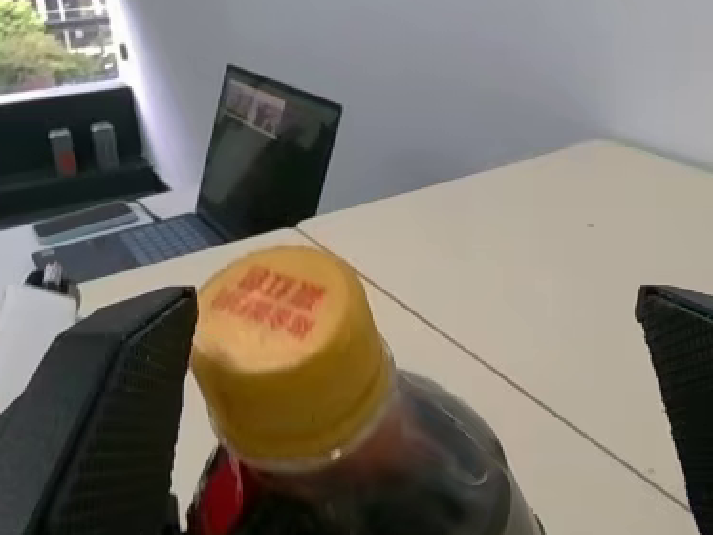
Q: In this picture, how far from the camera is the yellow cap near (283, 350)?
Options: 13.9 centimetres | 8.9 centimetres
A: 8.9 centimetres
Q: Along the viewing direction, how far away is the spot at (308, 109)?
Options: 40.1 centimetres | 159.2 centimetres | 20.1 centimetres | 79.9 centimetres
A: 79.9 centimetres
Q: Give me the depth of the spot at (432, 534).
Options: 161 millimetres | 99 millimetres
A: 99 millimetres
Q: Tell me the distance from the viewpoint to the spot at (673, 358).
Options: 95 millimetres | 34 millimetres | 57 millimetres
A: 95 millimetres
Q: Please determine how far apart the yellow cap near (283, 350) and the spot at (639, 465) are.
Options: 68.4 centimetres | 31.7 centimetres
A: 31.7 centimetres
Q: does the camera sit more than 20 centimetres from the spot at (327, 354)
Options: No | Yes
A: No
